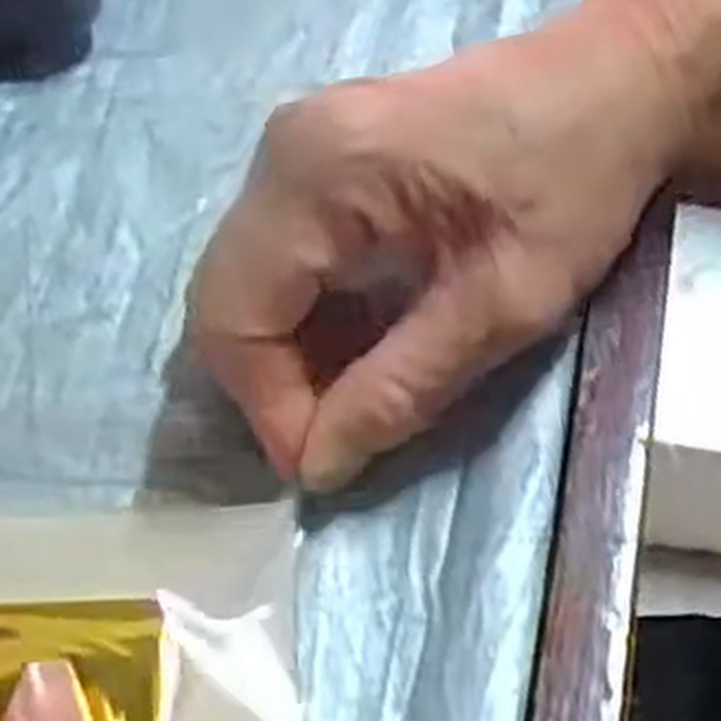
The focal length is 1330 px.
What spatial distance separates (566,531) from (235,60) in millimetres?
188

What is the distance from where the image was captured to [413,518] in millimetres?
323

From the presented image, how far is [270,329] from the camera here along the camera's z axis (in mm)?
295

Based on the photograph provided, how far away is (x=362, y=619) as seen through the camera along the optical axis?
0.31 meters

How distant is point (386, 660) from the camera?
0.31m

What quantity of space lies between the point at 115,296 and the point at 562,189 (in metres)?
0.13

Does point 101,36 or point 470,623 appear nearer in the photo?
point 470,623

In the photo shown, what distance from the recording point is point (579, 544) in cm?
31.0

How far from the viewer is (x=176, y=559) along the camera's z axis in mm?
321

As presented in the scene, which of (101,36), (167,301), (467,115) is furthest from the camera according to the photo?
(101,36)

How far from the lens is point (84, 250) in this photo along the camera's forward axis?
37.4 centimetres

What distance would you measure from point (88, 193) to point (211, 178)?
0.115ft

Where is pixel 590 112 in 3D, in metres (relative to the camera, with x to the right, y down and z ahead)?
(0.052, -0.055, 0.298)

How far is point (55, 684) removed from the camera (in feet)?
0.93

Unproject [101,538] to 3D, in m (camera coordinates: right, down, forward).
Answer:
(-0.063, 0.043, 0.326)

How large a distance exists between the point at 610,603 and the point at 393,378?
7.1 cm

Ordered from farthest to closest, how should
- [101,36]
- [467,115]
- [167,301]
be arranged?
[101,36], [167,301], [467,115]

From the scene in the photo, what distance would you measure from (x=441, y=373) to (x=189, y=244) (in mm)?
106

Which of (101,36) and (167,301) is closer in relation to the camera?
(167,301)

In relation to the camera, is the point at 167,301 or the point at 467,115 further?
the point at 167,301

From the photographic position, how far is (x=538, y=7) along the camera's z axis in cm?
41.7

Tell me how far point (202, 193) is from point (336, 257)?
4.25 inches

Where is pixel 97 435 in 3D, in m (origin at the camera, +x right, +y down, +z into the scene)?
(-0.067, 0.019, 0.342)
